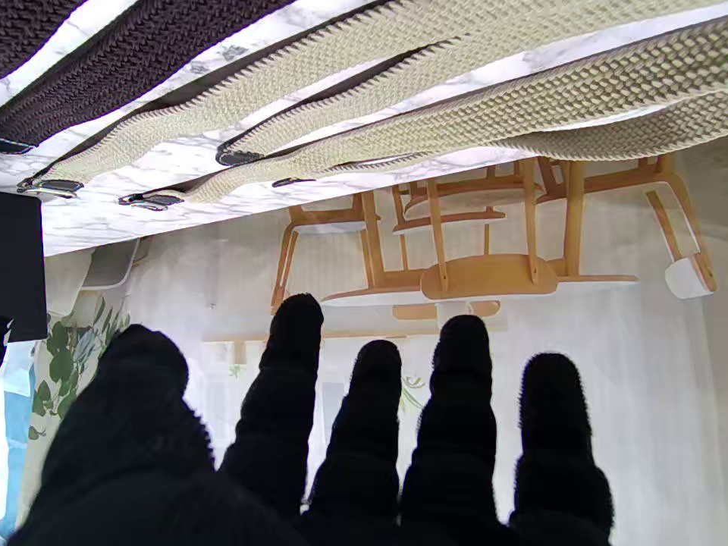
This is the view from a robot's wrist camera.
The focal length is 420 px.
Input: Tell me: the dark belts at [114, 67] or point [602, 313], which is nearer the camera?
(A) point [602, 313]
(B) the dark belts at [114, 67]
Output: B
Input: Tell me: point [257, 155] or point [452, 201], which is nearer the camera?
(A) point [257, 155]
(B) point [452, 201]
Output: A
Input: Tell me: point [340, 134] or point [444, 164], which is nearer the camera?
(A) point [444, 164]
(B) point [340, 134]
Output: B
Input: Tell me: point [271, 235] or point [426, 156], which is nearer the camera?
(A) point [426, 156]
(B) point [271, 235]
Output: A
